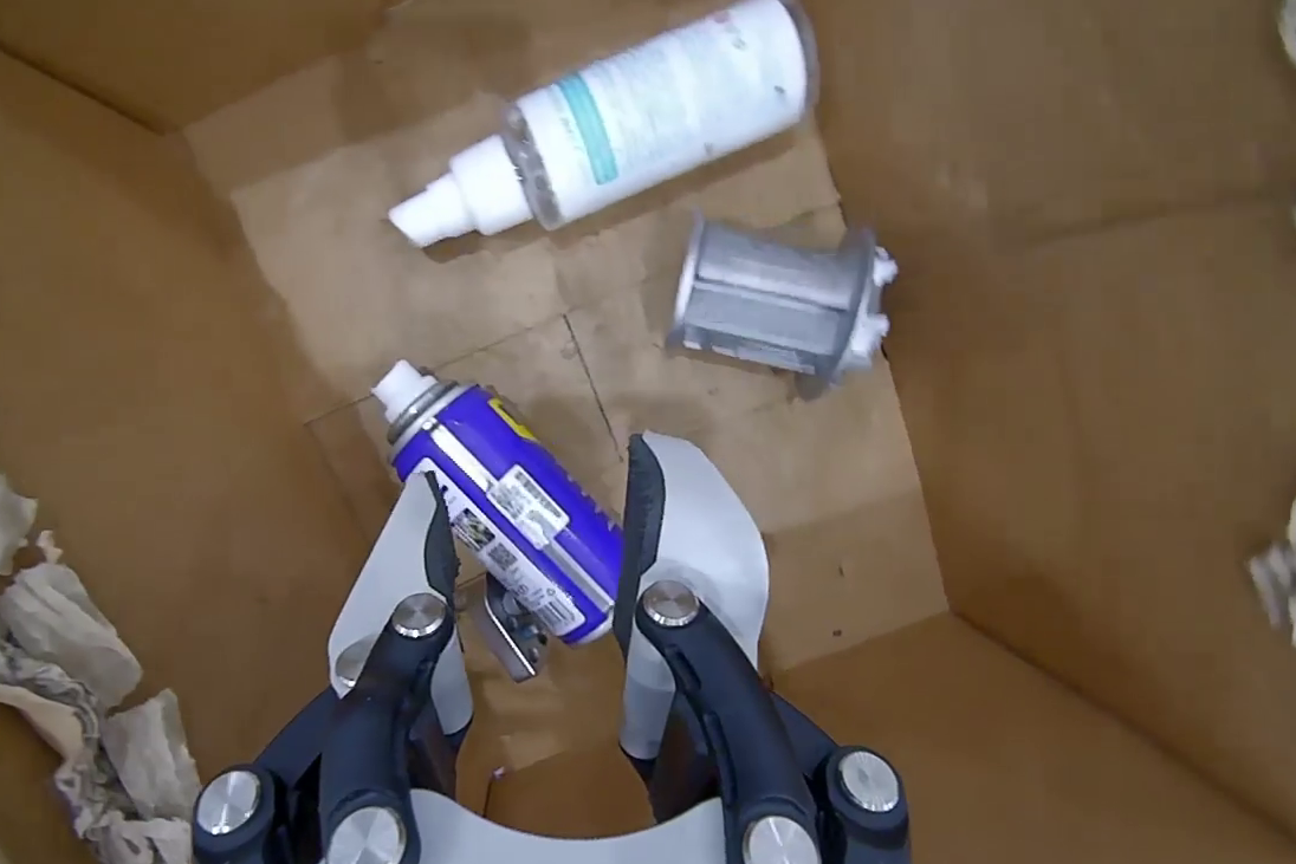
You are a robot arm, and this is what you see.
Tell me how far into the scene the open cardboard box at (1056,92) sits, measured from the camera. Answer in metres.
0.105 metres
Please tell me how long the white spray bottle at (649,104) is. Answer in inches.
5.7 inches
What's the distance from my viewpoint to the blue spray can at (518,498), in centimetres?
18.7 centimetres
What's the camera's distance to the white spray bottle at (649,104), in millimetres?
167 millimetres
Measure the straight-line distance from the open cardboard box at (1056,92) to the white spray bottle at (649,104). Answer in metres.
0.103 metres
